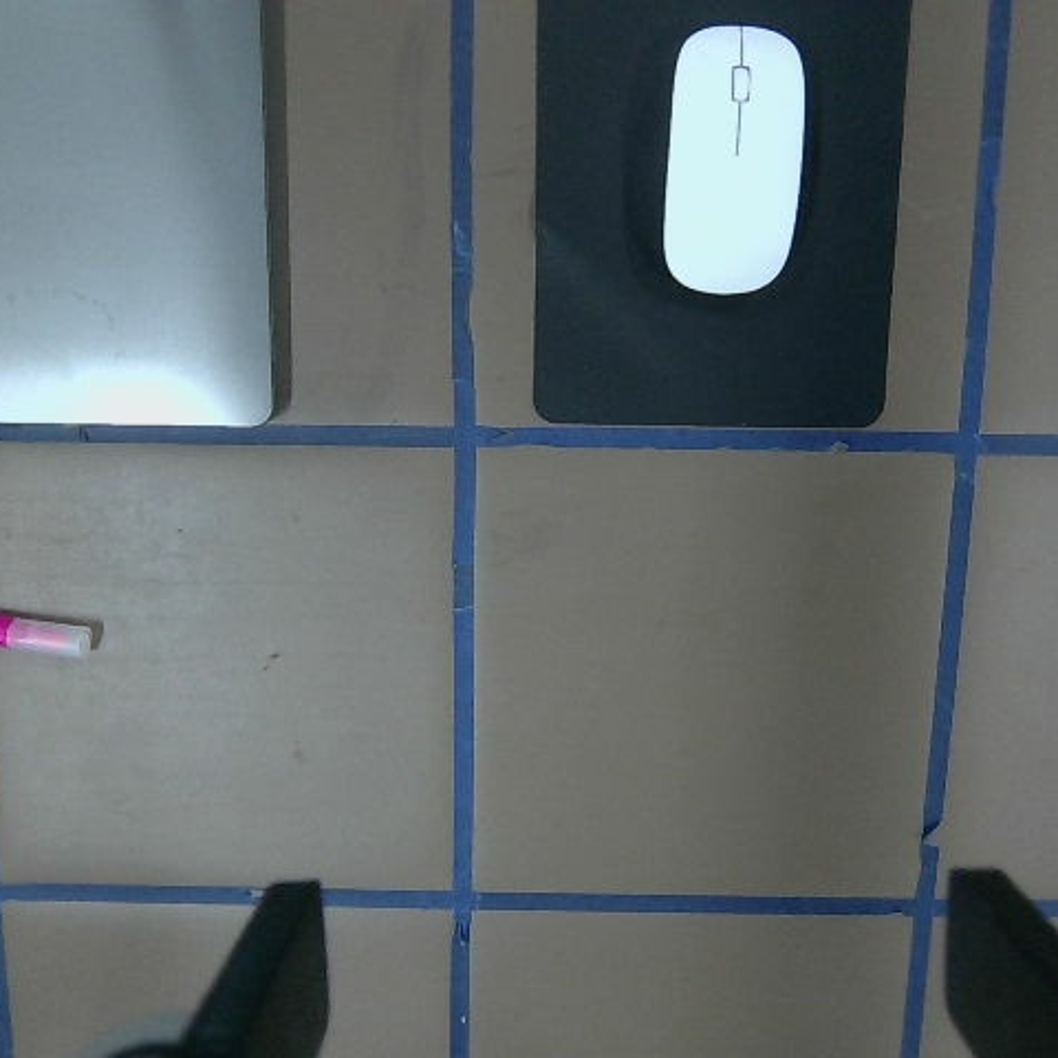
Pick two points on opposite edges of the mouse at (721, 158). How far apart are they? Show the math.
Real size ~ 5.7 cm
Edge pixels: (669, 155), (801, 165)
Apparent size = sqrt((801 - 669)**2 + (165 - 155)**2) = 132 px
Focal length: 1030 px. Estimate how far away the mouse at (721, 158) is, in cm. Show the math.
Distance from the camera = focal length * real size / apparent size = 1030 * 5.7 / 132 = 44.5 cm
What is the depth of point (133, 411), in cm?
47.9
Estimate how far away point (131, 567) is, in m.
0.500
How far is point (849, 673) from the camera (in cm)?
50.7
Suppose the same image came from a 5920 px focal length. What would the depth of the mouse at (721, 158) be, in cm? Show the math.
Distance from the camera = focal length * real size / apparent size = 5920 * 5.7 / 132 = 255.6 cm
